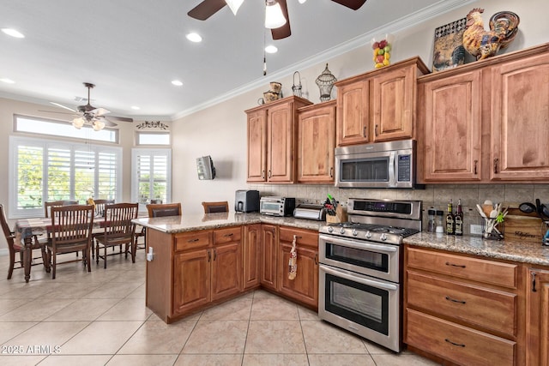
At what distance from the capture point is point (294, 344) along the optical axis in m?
2.13

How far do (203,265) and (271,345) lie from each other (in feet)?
3.25

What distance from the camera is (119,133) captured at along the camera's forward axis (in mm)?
6172

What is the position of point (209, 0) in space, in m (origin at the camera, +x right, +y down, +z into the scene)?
(-0.41, -1.17, 1.62)

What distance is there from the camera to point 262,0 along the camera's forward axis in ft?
7.66

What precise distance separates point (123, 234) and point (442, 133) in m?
4.58

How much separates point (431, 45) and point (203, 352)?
3472mm

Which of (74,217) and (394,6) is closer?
(394,6)

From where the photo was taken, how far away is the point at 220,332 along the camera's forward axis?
7.52 feet

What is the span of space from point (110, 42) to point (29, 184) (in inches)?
150

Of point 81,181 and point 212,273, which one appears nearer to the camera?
point 212,273

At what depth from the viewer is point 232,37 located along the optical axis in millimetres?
2941

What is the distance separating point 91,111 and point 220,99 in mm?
2170

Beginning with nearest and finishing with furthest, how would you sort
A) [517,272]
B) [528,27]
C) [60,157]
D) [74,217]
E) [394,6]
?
[517,272] < [528,27] < [394,6] < [74,217] < [60,157]

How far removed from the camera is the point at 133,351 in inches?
79.4

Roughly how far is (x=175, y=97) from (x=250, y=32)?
279 centimetres

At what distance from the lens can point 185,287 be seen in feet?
8.05

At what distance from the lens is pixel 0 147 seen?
15.3ft

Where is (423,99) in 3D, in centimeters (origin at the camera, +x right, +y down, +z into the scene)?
(132, -74, 224)

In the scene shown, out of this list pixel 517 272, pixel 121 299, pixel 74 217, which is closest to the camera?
pixel 517 272

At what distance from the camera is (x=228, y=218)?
10.6 feet

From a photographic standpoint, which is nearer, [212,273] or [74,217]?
[212,273]

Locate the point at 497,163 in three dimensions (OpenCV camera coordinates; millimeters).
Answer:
(1660, -147, 1881)
